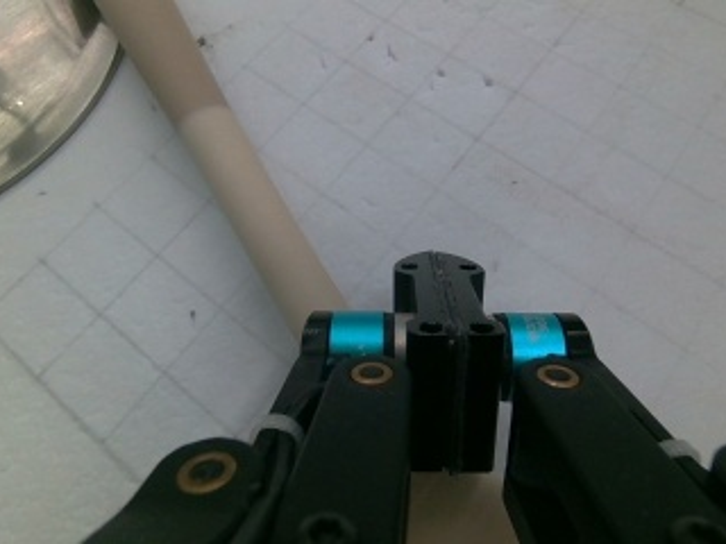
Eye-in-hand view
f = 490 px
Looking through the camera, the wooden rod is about 142mm away.
